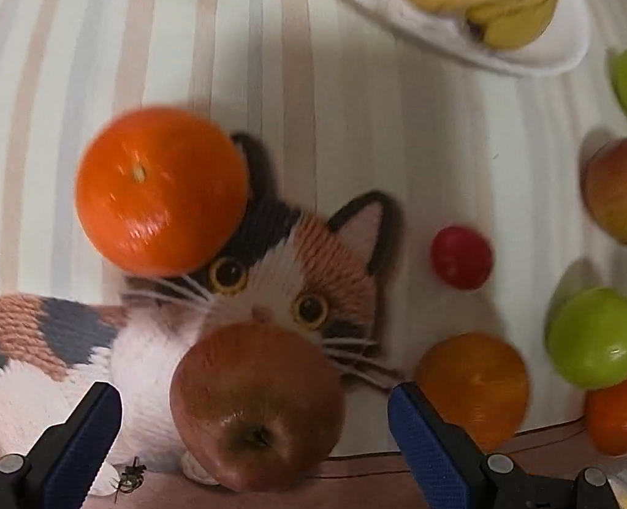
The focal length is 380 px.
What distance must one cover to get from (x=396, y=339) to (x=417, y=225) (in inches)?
2.09

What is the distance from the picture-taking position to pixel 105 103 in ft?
0.495

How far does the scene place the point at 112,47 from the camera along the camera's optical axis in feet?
0.497

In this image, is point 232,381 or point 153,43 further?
point 153,43

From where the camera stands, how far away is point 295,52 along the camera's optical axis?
0.539ft

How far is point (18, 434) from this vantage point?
13.9 centimetres

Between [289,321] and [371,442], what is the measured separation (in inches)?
2.90

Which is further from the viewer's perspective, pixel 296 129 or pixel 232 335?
pixel 296 129

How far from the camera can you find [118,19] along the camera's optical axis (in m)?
0.152

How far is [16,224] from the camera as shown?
143mm

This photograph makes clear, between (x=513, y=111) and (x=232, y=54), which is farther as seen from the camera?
(x=513, y=111)

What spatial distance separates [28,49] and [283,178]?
168 millimetres

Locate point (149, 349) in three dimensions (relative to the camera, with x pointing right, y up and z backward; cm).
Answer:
(-7.2, -4.2, -15.2)

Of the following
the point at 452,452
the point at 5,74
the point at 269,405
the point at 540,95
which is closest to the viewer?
the point at 452,452

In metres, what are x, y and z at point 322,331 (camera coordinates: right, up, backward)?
(0.004, -0.034, -0.163)

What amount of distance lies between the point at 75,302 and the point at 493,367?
0.182m

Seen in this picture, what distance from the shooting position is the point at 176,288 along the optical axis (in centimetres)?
15.5

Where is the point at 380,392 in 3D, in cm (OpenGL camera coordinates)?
(3.3, -6.3, -16.6)

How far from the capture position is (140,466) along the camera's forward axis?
14.9cm

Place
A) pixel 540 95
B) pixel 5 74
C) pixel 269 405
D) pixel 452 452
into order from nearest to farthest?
pixel 452 452, pixel 269 405, pixel 5 74, pixel 540 95

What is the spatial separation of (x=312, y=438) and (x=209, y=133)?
0.106m

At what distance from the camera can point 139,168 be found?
0.351 ft

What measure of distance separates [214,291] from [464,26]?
185mm
